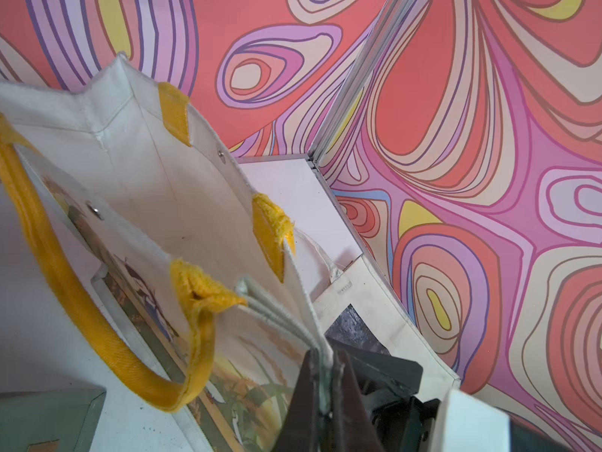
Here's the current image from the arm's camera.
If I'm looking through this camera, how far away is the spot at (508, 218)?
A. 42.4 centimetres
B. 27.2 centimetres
A
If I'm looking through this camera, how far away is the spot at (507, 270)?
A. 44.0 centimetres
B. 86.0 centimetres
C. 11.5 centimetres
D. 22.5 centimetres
A
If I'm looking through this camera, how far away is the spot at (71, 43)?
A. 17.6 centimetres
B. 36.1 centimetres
B
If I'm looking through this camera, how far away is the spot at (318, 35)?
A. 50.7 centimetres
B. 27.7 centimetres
A
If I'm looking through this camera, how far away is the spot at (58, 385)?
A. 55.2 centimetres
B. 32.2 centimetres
B
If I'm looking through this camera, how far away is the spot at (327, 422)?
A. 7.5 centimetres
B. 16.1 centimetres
A
